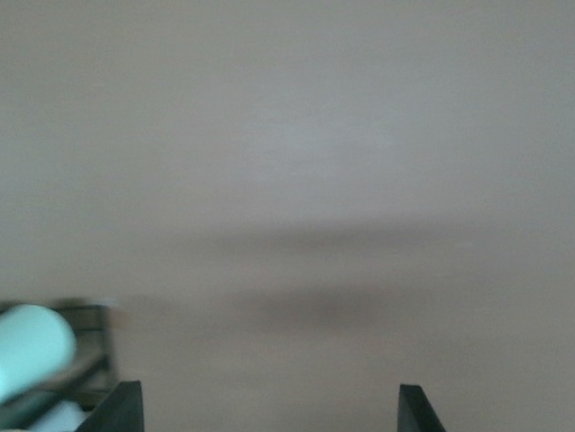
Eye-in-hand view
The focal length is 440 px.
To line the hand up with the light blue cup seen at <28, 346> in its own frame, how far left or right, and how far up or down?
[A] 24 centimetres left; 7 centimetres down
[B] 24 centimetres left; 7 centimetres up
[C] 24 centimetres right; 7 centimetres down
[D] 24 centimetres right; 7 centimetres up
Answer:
[A] 24 centimetres left; 7 centimetres down
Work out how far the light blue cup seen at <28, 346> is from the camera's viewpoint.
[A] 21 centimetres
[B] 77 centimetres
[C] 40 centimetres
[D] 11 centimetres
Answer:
[C] 40 centimetres
